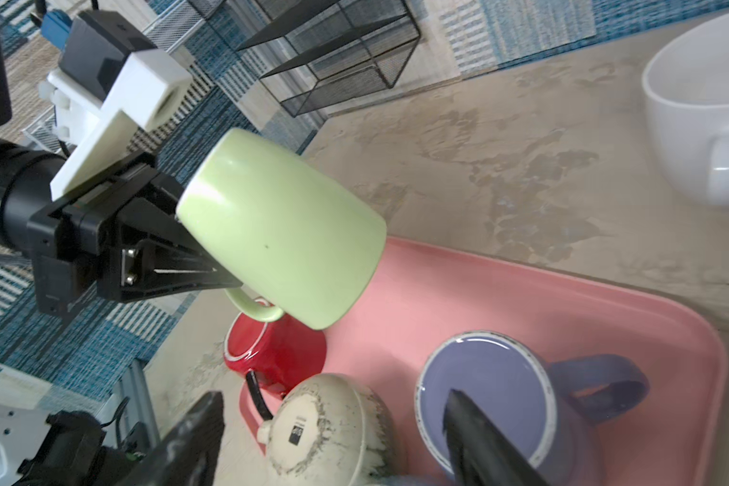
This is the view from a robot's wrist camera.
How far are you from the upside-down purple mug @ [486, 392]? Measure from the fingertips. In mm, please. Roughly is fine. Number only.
120
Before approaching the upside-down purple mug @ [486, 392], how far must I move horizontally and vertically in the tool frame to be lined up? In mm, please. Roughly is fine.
right 84; down 65
